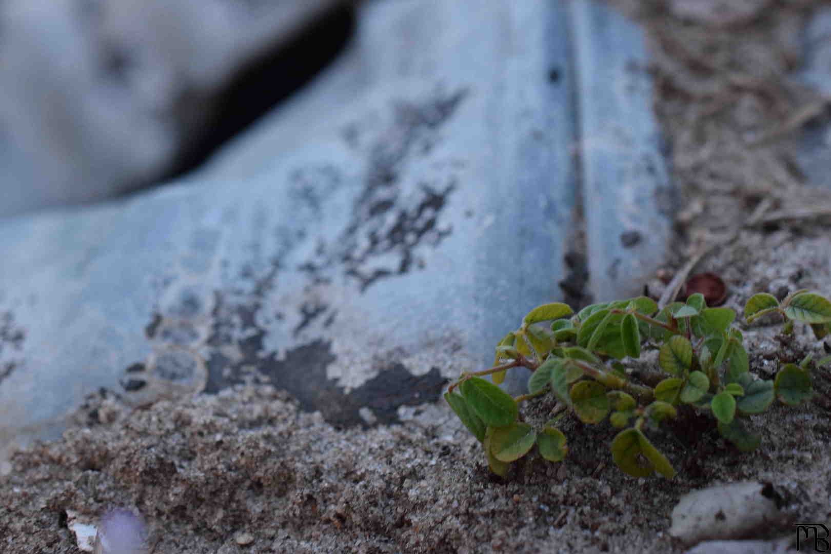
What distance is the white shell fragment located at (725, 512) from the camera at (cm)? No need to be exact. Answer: 21 centimeters
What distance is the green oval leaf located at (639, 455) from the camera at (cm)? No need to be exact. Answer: 22 centimeters
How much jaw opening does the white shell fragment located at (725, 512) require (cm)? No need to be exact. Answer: 1 centimeter
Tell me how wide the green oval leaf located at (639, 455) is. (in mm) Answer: 7 millimeters
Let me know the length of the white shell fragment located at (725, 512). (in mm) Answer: 19 millimeters
